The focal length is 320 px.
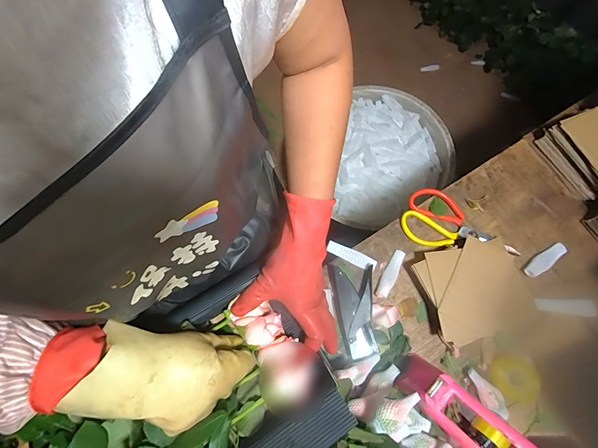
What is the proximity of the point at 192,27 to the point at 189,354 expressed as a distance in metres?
0.282

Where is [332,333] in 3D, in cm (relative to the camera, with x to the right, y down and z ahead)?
(4.4, 14.4, 41.9)

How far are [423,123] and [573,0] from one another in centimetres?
80.3

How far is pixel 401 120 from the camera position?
116.0 centimetres

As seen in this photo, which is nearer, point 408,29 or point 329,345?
point 329,345

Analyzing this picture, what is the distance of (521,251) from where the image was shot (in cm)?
56.4

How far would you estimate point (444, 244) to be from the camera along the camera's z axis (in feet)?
1.840

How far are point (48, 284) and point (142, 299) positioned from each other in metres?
0.076

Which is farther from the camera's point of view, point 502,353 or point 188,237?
point 502,353

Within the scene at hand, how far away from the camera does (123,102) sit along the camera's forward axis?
0.175 m

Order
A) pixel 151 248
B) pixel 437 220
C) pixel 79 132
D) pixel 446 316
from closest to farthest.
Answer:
pixel 79 132 < pixel 151 248 < pixel 446 316 < pixel 437 220

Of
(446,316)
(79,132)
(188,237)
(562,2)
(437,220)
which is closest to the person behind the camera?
(79,132)

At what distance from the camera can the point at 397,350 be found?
0.528m

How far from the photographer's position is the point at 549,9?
1.298m

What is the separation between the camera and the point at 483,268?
0.529 metres

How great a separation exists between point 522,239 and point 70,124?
0.665m

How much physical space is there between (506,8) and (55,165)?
6.377 feet

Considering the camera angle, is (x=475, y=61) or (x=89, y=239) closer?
(x=89, y=239)

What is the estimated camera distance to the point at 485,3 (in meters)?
1.551

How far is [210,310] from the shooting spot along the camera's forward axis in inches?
15.45

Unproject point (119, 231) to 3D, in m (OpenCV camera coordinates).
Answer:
(-0.110, 0.005, 0.195)

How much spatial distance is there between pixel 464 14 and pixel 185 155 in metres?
1.994

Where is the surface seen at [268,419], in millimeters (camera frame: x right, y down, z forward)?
(-36, 235, 383)
